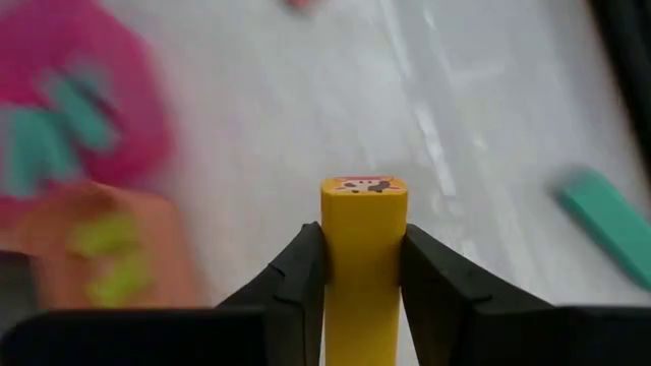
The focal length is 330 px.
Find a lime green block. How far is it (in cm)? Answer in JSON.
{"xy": [105, 235], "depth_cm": 25.6}
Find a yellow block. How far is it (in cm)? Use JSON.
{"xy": [362, 199], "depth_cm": 8.8}
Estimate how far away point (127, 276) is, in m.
0.251
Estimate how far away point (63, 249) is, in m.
0.244
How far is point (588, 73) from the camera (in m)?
0.209
